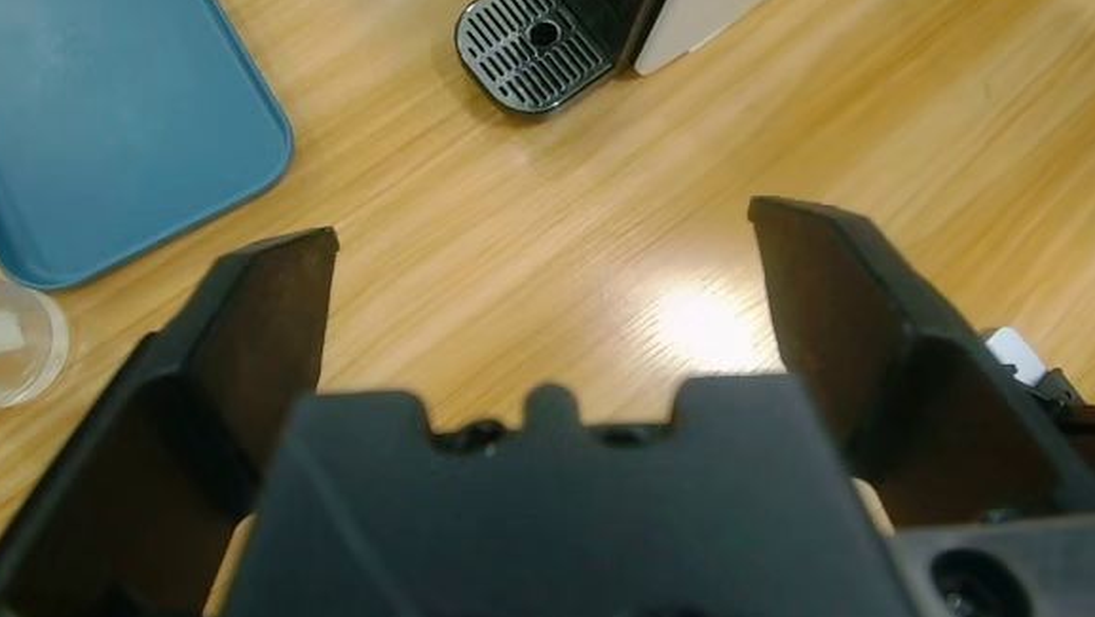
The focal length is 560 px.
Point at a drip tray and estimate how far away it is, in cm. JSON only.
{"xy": [524, 44], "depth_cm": 34.7}
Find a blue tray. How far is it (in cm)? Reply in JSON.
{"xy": [107, 112], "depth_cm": 32.9}
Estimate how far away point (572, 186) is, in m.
0.355
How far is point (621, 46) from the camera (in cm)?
33.0
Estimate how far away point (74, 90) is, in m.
0.329
